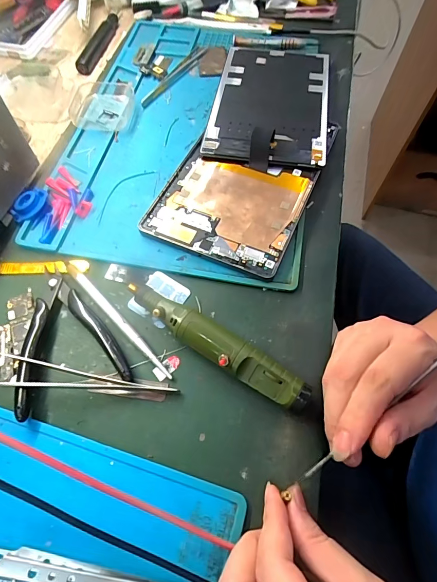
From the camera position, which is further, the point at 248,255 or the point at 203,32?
the point at 203,32

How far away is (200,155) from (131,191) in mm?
78

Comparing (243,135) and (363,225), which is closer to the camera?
(243,135)

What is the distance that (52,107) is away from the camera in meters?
0.386

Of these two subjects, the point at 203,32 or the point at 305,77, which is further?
the point at 203,32

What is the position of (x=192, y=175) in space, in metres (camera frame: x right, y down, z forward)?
(-0.025, -0.112, 0.328)

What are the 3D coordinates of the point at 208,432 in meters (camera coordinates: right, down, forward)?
(-0.007, 0.097, 0.232)

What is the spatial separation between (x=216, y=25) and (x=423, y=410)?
0.522 meters

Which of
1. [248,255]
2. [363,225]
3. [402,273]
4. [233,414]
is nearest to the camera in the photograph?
[233,414]

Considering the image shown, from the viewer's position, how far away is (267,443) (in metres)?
0.228

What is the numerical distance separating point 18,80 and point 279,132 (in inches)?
12.19

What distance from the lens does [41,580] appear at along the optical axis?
17.7cm

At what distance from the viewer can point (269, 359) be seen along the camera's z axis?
0.235m

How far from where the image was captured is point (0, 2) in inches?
18.12

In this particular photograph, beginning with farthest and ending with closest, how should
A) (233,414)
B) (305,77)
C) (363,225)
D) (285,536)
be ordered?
(363,225)
(305,77)
(233,414)
(285,536)

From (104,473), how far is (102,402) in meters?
0.045

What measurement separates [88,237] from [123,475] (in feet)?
0.635

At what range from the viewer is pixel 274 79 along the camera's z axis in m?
0.400

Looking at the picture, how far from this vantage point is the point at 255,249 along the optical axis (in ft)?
0.942

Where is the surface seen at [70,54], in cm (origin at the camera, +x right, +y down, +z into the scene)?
(-19.5, -31.2, 44.6)

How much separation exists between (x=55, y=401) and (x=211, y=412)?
0.110m

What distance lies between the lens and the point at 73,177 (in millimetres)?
330

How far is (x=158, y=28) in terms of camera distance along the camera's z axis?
1.518 ft
